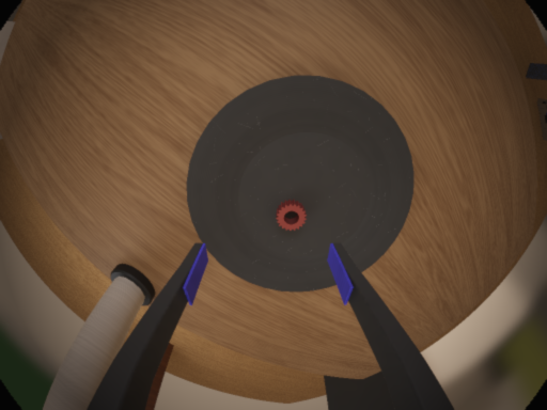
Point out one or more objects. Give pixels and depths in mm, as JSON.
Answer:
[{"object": "plate", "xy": [307, 164], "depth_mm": 199}, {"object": "gear", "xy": [293, 221], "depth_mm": 217}]

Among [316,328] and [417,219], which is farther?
[316,328]

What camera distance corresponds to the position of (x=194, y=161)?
18.5cm

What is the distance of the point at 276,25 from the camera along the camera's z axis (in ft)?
0.465

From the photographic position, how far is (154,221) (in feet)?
0.759

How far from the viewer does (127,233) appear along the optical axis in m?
0.240

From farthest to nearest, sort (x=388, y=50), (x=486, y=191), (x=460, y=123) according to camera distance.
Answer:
(x=486, y=191) → (x=460, y=123) → (x=388, y=50)

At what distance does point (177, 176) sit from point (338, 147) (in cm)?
17.5

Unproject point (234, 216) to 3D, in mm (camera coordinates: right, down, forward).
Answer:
(-43, 12, 220)

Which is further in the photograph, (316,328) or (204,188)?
(316,328)

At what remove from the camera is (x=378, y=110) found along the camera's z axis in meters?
0.163

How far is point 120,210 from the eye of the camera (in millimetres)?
225

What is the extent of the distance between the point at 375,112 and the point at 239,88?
134mm

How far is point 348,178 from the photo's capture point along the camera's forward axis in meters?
0.204

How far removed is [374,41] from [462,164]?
20.7 cm

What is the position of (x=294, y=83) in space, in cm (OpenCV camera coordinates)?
(1.8, -10.8, 15.6)

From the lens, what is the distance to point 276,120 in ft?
0.575

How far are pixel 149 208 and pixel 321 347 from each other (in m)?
0.436
